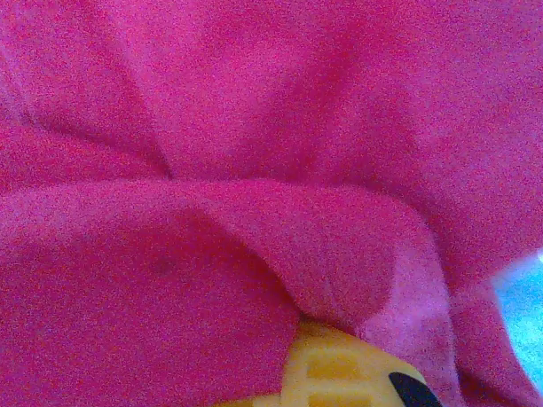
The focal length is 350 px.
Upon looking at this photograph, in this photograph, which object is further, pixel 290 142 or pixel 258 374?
pixel 290 142

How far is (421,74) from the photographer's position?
85 mm

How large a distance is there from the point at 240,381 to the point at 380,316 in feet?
0.12

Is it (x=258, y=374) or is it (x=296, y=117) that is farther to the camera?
(x=296, y=117)

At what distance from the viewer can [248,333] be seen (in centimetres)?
6.8

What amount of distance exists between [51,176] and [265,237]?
0.212 ft

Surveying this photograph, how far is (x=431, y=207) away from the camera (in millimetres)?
89

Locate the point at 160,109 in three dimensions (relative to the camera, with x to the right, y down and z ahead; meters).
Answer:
(-0.031, -0.026, 0.096)

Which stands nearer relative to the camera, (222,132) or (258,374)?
(258,374)

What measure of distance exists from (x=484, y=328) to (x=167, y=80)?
0.11 metres

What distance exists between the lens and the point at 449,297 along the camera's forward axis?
9.2 cm

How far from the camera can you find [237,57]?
0.299 feet

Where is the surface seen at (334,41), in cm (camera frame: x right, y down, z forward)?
(1.6, -4.2, 8.8)

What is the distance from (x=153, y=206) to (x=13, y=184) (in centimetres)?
4.7

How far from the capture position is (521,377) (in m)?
0.09

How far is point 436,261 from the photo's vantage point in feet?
0.29

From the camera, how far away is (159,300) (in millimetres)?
67

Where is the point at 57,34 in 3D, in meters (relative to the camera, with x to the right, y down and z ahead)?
(-0.062, -0.049, 0.100)

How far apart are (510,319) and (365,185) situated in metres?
0.06

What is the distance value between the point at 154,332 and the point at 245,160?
0.05 metres

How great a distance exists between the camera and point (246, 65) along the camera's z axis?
0.09 metres
